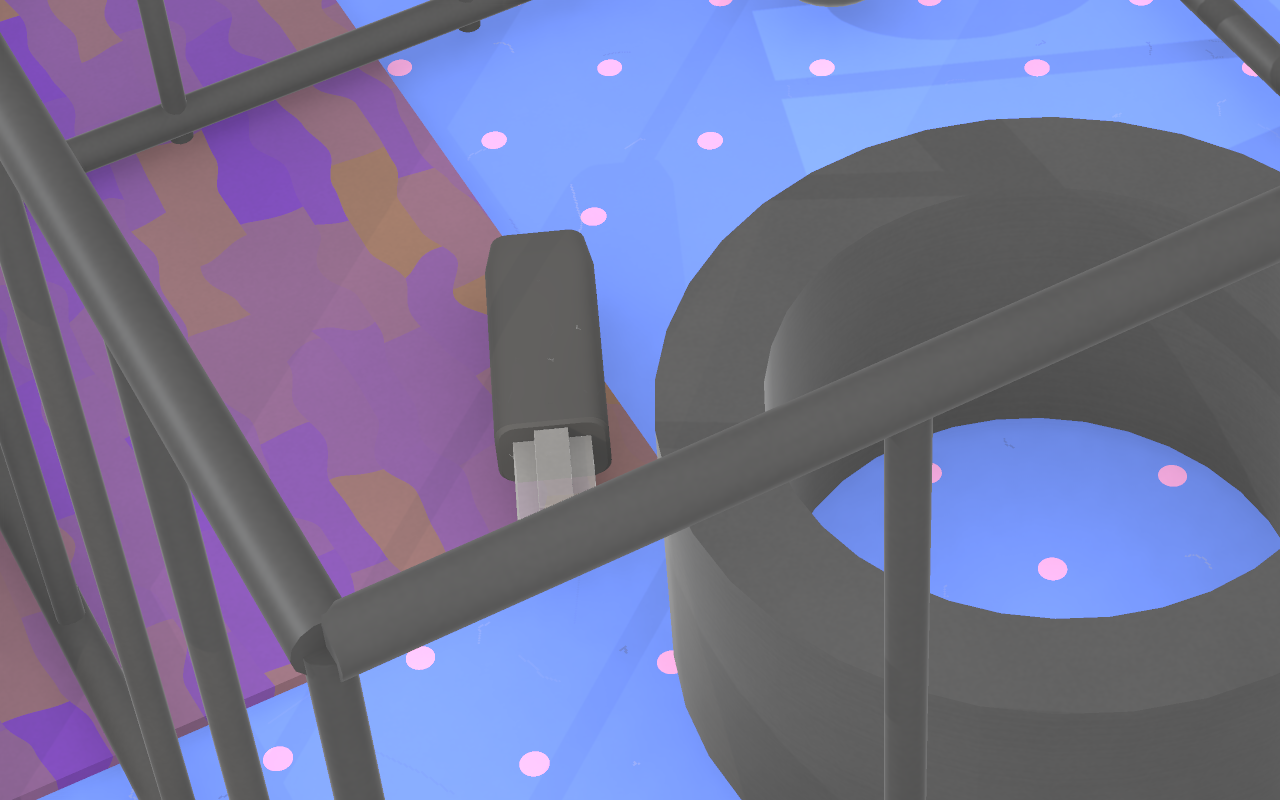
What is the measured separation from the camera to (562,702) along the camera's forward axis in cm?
43.4

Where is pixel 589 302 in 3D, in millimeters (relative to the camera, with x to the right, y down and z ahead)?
(-8, -15, 467)

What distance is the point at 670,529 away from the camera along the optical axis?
0.250m

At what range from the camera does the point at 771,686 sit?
39.0 centimetres

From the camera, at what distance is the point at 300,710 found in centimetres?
43.6

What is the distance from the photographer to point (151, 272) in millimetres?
494

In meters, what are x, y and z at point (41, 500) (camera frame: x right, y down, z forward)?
(-0.081, 0.014, 0.418)

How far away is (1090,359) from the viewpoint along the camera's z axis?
45.1cm

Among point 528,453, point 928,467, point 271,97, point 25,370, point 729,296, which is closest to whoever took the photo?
point 928,467

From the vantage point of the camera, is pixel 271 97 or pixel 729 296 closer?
pixel 729 296

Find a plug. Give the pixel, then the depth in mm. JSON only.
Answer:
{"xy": [546, 367], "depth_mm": 457}

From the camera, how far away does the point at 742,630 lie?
0.388 m

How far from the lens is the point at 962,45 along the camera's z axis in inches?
20.58

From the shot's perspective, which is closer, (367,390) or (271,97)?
(367,390)

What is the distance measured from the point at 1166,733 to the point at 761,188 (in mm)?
158

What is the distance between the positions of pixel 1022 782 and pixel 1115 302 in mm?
130

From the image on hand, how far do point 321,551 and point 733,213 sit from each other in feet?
0.307
